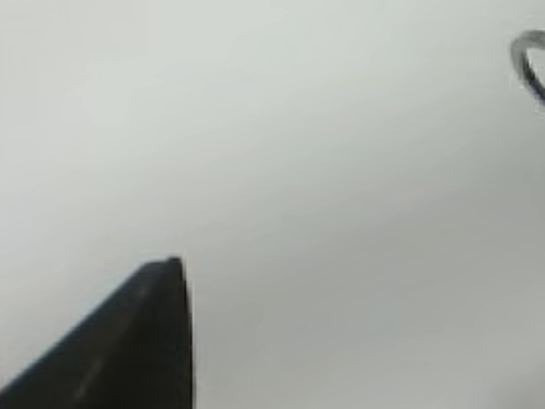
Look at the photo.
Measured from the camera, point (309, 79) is 10.6 in away.
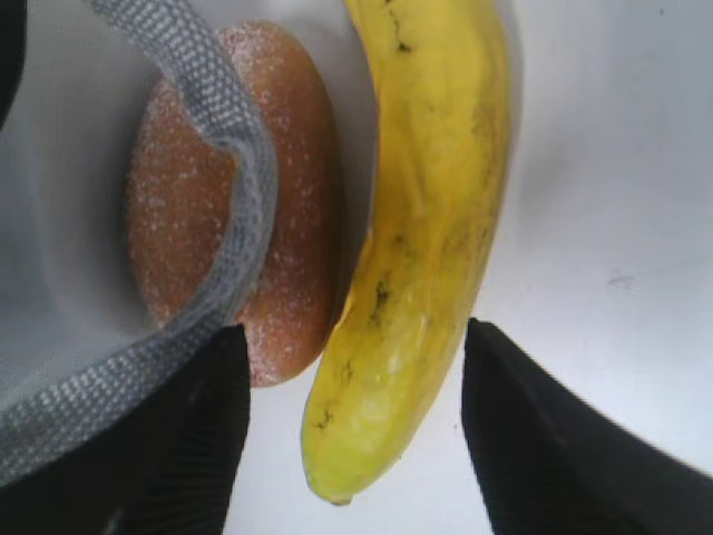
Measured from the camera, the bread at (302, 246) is 6.2 in away.
